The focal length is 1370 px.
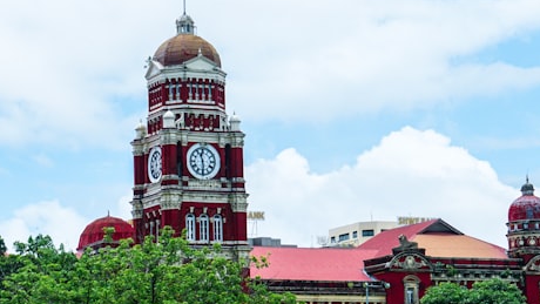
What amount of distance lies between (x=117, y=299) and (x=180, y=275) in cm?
324

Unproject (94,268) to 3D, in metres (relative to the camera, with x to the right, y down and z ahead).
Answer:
(-8.12, 5.37, 63.38)

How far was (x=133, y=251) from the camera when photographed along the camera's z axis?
206 ft

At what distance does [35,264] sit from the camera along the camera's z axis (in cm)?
7260

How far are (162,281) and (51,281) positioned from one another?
5103 millimetres

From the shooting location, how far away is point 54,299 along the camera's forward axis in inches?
2407

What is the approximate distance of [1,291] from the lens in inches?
2580

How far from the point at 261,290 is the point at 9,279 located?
12.5 meters

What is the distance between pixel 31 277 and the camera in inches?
2601

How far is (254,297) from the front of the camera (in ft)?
214

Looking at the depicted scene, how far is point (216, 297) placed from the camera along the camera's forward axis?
61.3 metres

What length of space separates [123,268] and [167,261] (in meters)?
2.09

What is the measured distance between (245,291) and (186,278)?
15.9 meters

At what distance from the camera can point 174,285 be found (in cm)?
6098

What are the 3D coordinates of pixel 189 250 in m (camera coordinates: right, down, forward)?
(-3.83, 4.69, 65.30)

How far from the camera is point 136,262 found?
2434 inches

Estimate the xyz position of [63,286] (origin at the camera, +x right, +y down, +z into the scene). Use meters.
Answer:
(-9.26, 6.07, 61.55)
